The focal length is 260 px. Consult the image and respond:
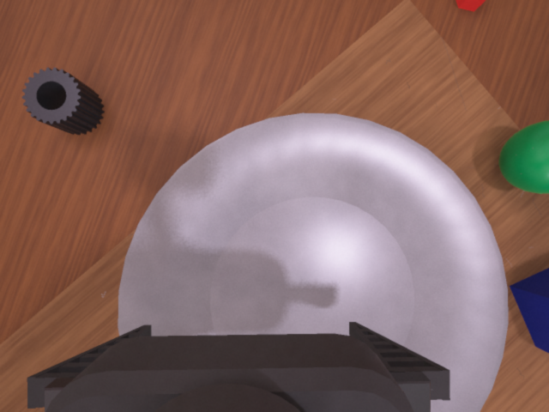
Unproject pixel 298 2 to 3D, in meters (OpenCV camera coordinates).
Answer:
(0.016, -0.135, 0.174)

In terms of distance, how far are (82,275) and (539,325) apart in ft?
0.950

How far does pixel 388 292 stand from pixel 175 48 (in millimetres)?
209

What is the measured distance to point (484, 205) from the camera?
0.576 feet

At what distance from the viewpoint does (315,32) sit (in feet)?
0.571

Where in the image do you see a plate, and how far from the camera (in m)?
(323, 247), 0.167 m

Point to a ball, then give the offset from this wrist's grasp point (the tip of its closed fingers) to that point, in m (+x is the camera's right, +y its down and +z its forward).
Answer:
(527,159), offset (0.154, -0.091, 0.008)

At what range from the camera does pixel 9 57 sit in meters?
0.167

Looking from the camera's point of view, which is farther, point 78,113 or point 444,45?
point 444,45

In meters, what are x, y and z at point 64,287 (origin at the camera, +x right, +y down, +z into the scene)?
(-0.132, 0.051, 0.165)

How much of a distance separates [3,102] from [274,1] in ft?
0.609

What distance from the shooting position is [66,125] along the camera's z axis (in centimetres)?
15.1

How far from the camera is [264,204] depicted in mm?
165

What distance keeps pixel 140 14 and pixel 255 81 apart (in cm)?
8.6

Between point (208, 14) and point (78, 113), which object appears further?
point (208, 14)

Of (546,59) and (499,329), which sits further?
(546,59)

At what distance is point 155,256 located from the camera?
0.152 metres

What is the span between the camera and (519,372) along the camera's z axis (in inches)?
6.86

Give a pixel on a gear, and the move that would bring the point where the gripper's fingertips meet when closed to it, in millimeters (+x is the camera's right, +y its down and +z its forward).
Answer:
(52,96), offset (-119, -130, 18)

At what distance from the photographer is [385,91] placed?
174 mm
